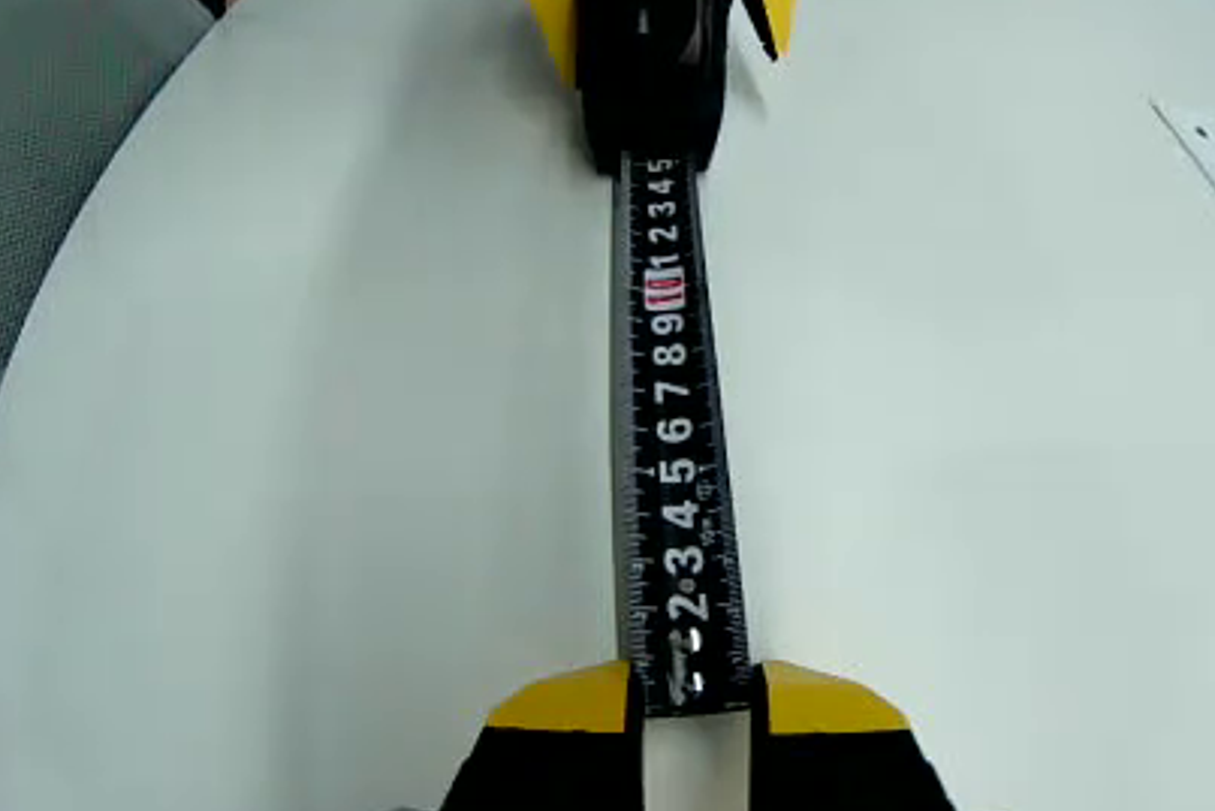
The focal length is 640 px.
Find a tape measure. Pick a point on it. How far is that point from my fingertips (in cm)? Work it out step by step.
Where the fingertips would meet: at (724, 660), depth ≈ 12.5 cm
Tape measure: at (688, 655), depth ≈ 11.3 cm
Forward = object depth − fingertip depth = 11.3 − 12.5 = -1.2 cm
Right of the fingertips ≈ -0.7 cm
Down from the fingertips ≈ -0.7 cm
Distance = √(forward² + right² + down²) = √((-1.2)² + (-0.7)² + (-0.7)²) = 1.6 cm
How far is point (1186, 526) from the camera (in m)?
0.146
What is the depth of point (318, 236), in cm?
18.9
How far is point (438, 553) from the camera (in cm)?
13.9
